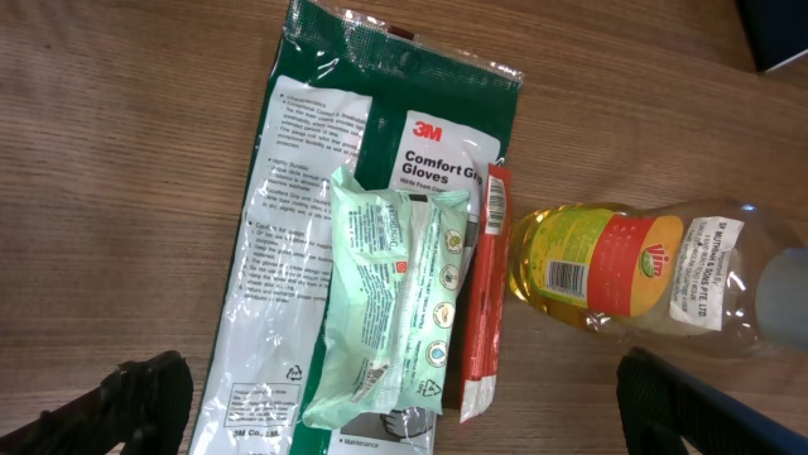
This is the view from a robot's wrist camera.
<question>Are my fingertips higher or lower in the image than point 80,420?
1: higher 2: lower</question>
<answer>1</answer>
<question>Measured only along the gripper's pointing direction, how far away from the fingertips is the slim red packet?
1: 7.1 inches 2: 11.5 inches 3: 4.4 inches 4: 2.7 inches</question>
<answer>3</answer>
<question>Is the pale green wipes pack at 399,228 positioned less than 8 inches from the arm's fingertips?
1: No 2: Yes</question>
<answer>2</answer>
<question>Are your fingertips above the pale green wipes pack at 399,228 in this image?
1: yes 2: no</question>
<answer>2</answer>
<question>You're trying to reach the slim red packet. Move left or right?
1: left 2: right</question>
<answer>2</answer>
